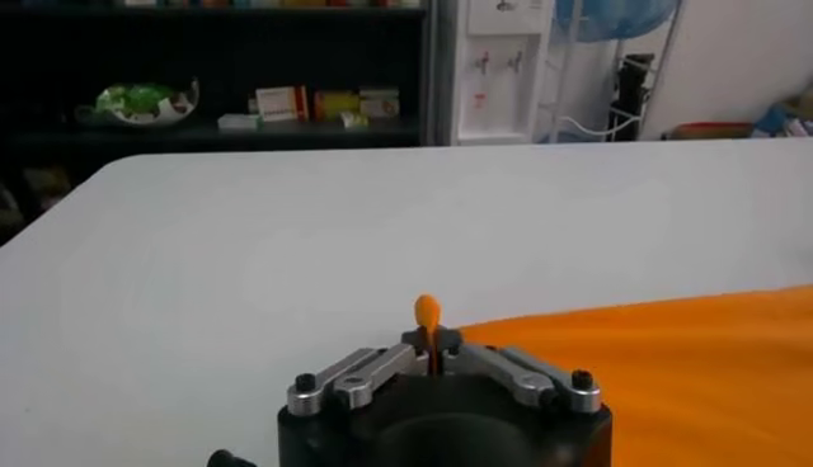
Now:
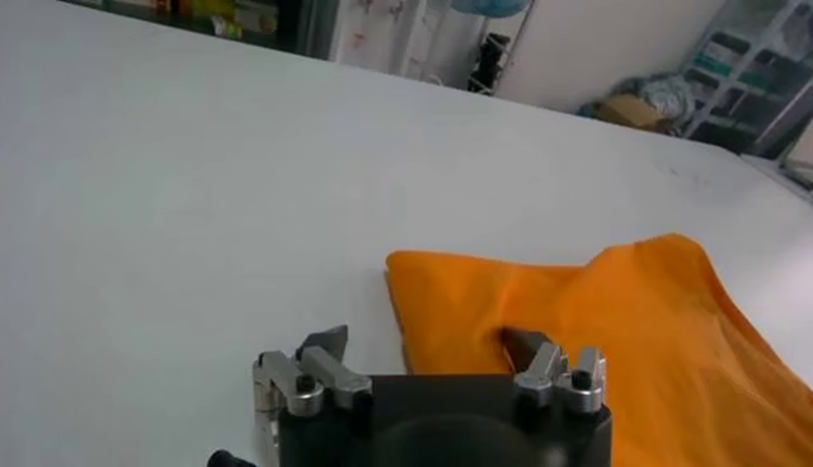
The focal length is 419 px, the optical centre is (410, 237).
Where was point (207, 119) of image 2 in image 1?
[292, 268]
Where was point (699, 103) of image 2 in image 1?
out of view
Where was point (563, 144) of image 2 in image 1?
[811, 191]
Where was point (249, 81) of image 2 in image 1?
[348, 199]
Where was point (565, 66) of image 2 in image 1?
[733, 67]
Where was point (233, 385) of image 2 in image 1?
out of view
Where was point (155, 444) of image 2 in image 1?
out of view
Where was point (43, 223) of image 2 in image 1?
out of view
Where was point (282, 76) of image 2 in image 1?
[387, 181]
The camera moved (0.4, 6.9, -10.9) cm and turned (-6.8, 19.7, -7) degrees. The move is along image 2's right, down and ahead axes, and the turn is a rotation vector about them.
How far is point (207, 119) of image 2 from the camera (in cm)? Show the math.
Match in image 1: (292, 268)
Lens distortion: small
Corrected for the turn = (292, 268) rotated by (6.8, -19.7, 7) degrees = (112, 192)
Shift in x = 112 − 207 = -95 px
Pixels from centre = 112 − 410 = -298 px
Depth = (focal length × move right − pixels from centre × move ahead) / shift = (419 × 0.4 − (-298) × (-10.9)) / (-95) = (167.6 − 3248.2) / (-95) = -3080.6 / (-95) = 32.4 cm
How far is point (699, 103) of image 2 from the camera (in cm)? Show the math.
Match in image 1: out of view, so can't triangulate
Estimated depth ≈ 235.2 cm
